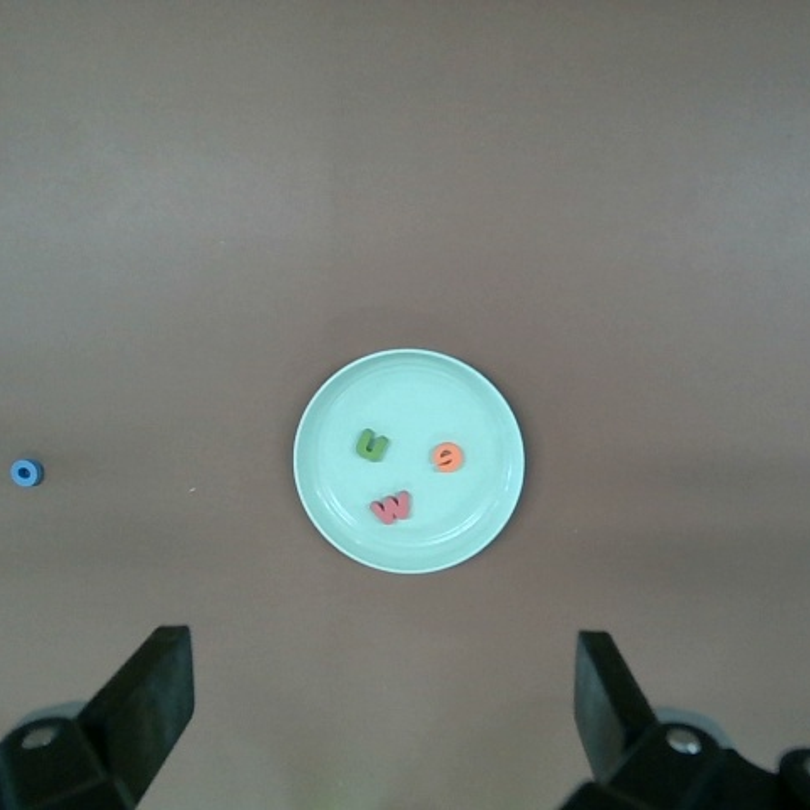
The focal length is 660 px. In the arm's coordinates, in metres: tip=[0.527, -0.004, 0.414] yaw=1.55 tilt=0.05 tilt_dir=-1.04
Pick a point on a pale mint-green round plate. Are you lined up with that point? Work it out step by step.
Pale mint-green round plate: pixel (419, 397)
Where the gripper would land: (436, 409)
Gap right in the image: about -0.015 m
Gap up in the image: about 0.010 m
Image right, in the arm's axes = (cos(yaw), sin(yaw)) = (cos(1.55), sin(1.55)) = (0.021, 1.000)
Image up, in the arm's axes = (-sin(yaw), cos(yaw)) = (-1.000, 0.021)
Move = gap right * image right + gap up * image up = -0.015 * (0.021, 1.000) + 0.010 * (-1.000, 0.021) = (-0.010, -0.015) m
New position = tip + move = (0.527, -0.004) + (-0.010, -0.015) = (0.517, -0.019) m
Distance to move = sqrt((-0.010)^2 + (-0.015)^2) = 0.018 m
Lined up (within 0.02 m)? 0.018 < 0.02, so yes
